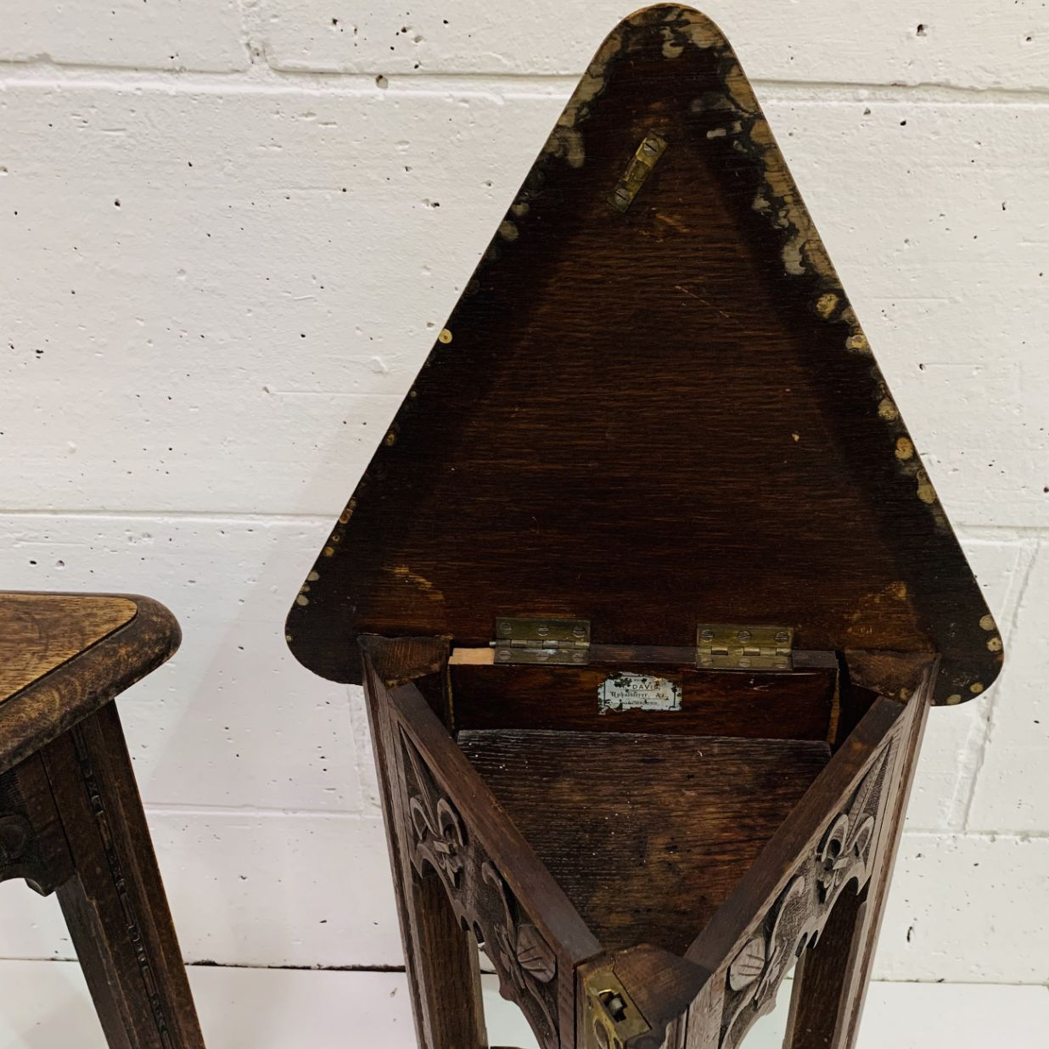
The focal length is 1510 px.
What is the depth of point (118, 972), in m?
0.763
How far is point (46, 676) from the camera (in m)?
0.651
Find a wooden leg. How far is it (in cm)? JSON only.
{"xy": [841, 977], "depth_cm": 76.6}
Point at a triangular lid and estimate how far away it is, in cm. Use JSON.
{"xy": [651, 408], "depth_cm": 64.0}
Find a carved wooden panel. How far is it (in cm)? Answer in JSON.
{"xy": [799, 908], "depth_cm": 61.1}
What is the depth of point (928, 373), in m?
0.784
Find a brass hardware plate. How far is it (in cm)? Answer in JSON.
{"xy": [608, 1029], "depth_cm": 52.8}
